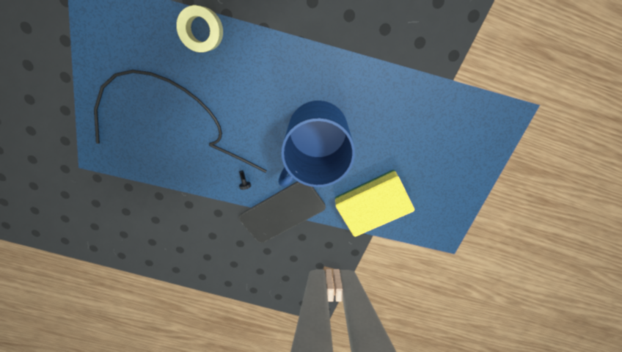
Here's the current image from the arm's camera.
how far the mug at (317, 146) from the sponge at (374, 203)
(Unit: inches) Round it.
5
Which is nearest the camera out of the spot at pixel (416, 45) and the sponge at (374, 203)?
spot at pixel (416, 45)
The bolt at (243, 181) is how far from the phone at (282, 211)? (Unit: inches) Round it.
3
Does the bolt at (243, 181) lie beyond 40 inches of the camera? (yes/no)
no
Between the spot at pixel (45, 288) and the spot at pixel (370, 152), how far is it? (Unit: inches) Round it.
85
